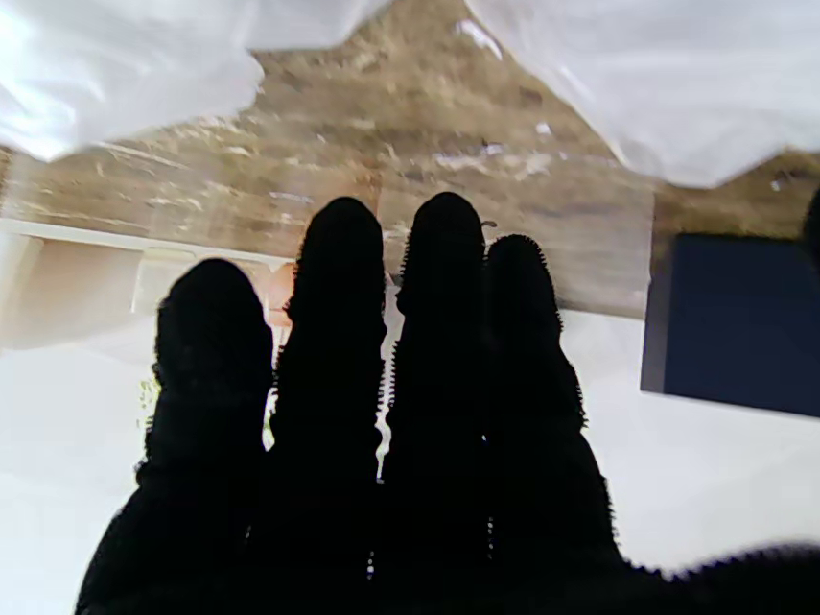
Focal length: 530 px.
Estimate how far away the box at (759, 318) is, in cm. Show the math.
Real size ≈ 7.5 cm
Opposite edges: (748, 406), (770, 238)
Apparent size = √((770 - 748)² + (406 - 238)²) = 169 px
Distance from the camera = focal length · real size / apparent size = 530 · 7.5 / 169 = 23.5 cm
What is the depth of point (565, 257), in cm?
33.6
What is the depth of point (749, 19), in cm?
10.7
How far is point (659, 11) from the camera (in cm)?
10.8
